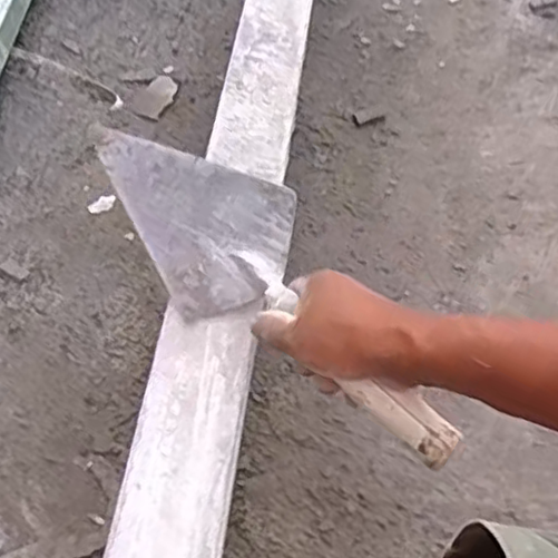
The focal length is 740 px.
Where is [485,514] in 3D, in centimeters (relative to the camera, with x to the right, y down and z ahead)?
(20.5, 23.4, 72.6)

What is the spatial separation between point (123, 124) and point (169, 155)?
0.466m

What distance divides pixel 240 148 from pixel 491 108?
1.531 ft

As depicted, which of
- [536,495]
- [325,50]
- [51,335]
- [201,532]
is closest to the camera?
[201,532]

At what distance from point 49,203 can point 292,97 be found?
1.165ft

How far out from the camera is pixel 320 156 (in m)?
0.989

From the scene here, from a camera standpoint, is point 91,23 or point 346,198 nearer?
point 346,198

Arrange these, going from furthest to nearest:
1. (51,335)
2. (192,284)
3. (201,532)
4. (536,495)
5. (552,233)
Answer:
(552,233)
(51,335)
(536,495)
(192,284)
(201,532)

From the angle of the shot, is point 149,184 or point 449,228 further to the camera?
point 449,228

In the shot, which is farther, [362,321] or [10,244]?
[10,244]

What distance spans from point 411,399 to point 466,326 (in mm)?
87

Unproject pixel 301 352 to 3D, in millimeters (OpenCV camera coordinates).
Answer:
(15, 49, 493)

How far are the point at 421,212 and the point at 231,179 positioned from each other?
1.338ft

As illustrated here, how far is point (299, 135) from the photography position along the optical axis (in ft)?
3.312

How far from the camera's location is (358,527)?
716 millimetres

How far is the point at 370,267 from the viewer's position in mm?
897

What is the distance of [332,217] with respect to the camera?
939 mm

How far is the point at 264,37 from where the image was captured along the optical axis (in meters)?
0.837

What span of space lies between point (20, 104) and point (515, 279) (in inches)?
27.70

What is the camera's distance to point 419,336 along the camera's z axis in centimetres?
45.1

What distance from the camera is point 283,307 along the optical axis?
52.6cm

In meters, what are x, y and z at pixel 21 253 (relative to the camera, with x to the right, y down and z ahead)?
(-0.308, -0.031, 0.887)

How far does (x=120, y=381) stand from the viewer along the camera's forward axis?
798 mm
